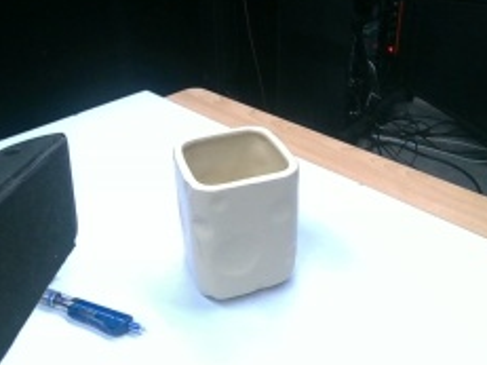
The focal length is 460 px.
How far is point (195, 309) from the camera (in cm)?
34.6
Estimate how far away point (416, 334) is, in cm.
32.3
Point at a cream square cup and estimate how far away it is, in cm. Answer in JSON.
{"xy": [235, 165], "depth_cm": 39.0}
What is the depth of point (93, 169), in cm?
53.2
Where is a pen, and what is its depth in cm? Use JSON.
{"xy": [114, 323], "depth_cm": 33.0}
